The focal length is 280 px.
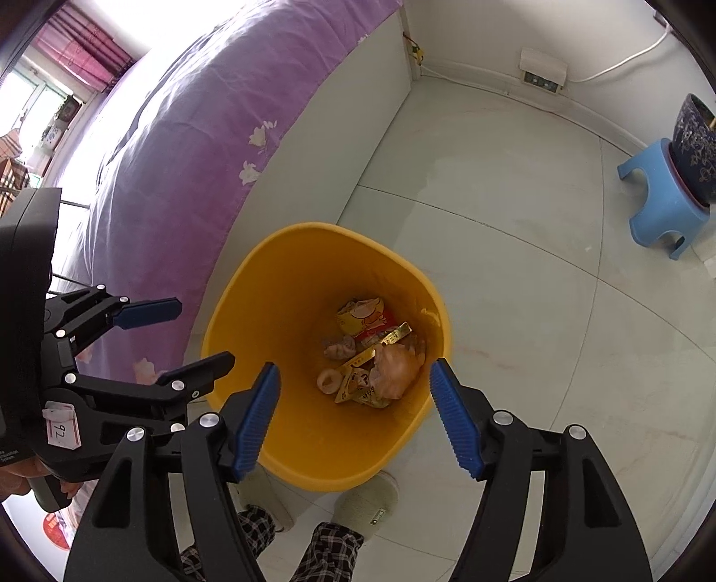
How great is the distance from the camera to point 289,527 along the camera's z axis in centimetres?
51.6

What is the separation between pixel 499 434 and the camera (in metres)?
0.07

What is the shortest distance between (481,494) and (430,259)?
54.6 cm

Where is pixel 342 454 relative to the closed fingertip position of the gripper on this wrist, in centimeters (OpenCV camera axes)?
(-1.7, 12.9, 12.2)

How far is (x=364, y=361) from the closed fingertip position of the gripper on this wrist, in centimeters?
28.0

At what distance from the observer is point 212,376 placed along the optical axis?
0.438ft

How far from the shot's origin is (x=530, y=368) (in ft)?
1.57

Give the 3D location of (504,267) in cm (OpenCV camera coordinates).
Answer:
(32.0, -5.9, 53.7)

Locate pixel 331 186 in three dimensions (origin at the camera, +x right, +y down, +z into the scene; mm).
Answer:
(-56, -235, 564)

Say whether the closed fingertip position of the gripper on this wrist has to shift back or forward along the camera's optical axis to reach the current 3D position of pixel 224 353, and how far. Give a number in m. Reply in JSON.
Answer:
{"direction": "forward", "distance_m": 0.019}

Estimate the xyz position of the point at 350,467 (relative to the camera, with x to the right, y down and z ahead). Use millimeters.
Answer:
(-6, 155, 212)

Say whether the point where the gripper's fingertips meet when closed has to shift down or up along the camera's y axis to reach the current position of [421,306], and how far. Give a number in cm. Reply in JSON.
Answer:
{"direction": "up", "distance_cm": 2.5}

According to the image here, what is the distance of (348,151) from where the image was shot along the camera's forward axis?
560 mm

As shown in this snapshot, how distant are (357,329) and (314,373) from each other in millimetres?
103

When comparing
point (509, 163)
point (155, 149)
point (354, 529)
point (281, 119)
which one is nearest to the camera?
point (155, 149)

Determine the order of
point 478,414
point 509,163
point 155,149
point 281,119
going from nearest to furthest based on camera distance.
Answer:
point 478,414
point 155,149
point 281,119
point 509,163

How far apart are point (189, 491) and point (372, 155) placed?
2.501ft

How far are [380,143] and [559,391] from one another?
765 millimetres

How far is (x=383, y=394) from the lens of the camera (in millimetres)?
369

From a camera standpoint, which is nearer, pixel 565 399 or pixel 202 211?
pixel 202 211

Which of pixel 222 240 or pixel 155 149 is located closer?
pixel 155 149

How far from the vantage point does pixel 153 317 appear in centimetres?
15.9

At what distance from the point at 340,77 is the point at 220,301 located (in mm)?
461

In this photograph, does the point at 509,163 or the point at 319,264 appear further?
the point at 509,163

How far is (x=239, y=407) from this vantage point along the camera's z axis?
87 millimetres

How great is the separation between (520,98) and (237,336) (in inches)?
38.98

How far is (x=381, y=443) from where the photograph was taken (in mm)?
241
